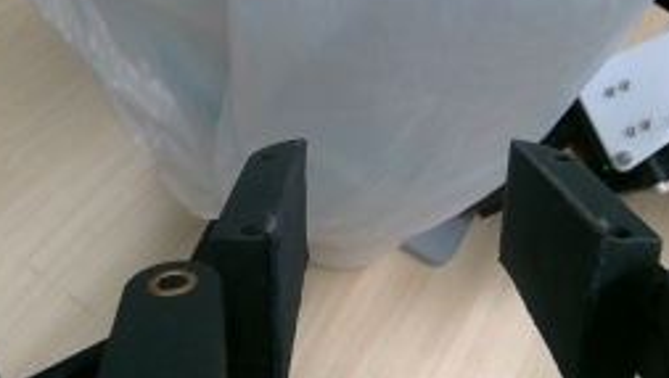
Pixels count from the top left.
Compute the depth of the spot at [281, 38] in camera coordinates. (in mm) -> 159 mm
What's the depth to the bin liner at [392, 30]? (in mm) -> 148 mm
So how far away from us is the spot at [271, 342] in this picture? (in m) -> 0.080 m
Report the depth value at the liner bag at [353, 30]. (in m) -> 0.150 m
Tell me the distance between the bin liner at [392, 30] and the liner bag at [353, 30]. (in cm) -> 1.1 cm
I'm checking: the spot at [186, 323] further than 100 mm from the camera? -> no
